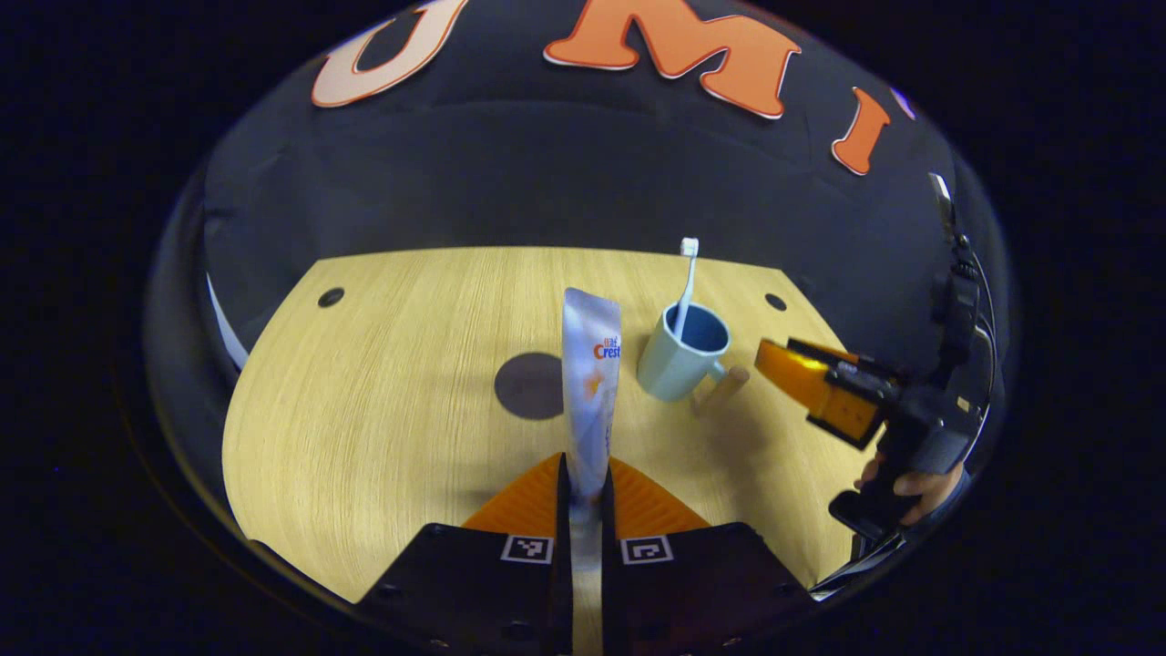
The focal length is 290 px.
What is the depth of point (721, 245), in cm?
57.6
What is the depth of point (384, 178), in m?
0.327
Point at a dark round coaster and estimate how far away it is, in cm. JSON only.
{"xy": [528, 381], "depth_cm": 31.6}
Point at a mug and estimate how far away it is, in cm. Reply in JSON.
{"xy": [678, 361], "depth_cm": 27.4}
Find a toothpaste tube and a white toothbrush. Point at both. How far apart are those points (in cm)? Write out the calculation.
Toothpaste tube: at (588, 311), depth ≈ 10.6 cm
White toothbrush: at (681, 306), depth ≈ 28.8 cm
Offset across the image ≈ 10.2 cm
Depth offset = 28.8 - 10.6 = 18.2 cm
Straight-line distance = sqrt(offset across the image^2 + depth offset^2) = sqrt(10.2^2 + 18.2^2) = 20.9 cm
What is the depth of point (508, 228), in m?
0.481
